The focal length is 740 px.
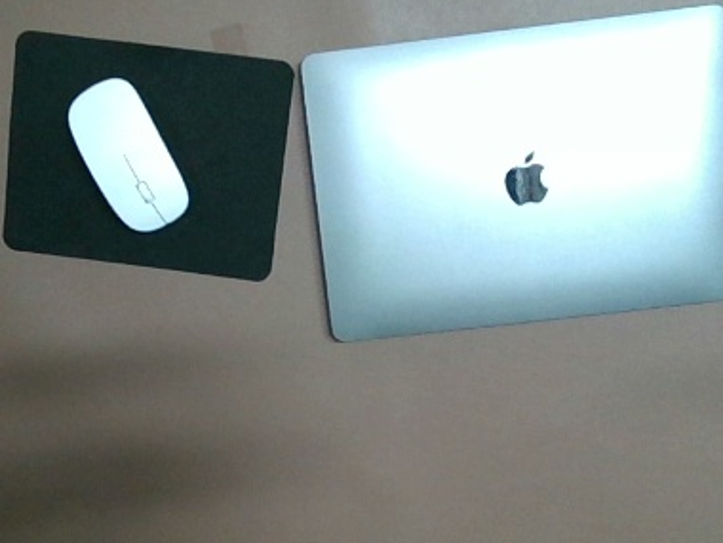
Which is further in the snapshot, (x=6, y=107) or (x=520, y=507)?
(x=520, y=507)

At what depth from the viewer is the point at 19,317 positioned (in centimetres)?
55.3

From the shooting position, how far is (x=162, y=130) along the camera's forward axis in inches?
21.32

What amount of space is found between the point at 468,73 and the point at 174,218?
0.24 metres

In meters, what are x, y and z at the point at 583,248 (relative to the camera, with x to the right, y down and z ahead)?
(0.163, -0.016, 0.557)

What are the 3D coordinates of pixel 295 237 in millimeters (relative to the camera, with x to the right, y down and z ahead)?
(-50, -25, 554)

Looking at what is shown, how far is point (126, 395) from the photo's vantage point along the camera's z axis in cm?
56.2

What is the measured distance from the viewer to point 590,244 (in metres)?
0.56

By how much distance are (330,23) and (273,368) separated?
25.8 centimetres

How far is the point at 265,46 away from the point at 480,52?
0.15m

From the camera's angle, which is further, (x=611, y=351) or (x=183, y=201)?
(x=611, y=351)

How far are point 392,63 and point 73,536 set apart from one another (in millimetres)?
445

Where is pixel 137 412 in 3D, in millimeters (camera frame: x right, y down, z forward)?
(-176, 111, 564)

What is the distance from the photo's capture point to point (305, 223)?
0.55m

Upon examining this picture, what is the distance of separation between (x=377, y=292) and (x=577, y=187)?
164mm

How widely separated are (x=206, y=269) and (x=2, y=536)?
27.9 centimetres

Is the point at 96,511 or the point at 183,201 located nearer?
the point at 183,201

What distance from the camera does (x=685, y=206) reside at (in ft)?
1.83

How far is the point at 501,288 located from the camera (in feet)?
1.83

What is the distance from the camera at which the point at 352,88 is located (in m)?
0.54

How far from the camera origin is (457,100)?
21.39 inches
